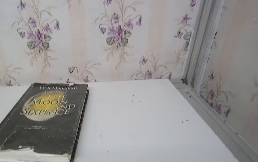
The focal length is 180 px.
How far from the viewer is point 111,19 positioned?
0.507 metres

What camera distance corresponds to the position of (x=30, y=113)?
1.049ft

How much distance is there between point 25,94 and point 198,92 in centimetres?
47.2

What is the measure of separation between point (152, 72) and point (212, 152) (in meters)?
0.313

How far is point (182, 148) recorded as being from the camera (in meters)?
0.313

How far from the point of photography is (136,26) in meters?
0.529

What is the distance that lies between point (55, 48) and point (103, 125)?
28.1 cm

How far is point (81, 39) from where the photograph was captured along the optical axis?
1.656 feet

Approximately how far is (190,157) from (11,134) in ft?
0.973

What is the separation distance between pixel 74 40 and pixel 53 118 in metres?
0.257

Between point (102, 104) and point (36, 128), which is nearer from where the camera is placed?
point (36, 128)

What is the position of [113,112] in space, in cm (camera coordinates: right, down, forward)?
(-3.6, 6.3, 38.2)

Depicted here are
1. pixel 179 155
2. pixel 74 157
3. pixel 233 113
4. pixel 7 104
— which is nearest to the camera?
pixel 74 157

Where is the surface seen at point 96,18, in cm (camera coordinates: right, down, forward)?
(-9.3, -15.8, 49.6)

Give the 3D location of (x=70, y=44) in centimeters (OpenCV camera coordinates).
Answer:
(-17.0, -10.0, 50.1)

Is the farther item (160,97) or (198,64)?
(198,64)

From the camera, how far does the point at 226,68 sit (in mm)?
476

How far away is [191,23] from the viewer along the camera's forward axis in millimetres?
554

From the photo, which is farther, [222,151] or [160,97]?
[160,97]

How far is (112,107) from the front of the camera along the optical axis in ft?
1.305

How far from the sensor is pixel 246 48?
0.427 meters

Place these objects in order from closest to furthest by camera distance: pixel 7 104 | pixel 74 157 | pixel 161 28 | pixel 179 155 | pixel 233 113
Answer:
pixel 74 157
pixel 179 155
pixel 7 104
pixel 233 113
pixel 161 28

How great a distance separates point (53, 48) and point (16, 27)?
0.368ft
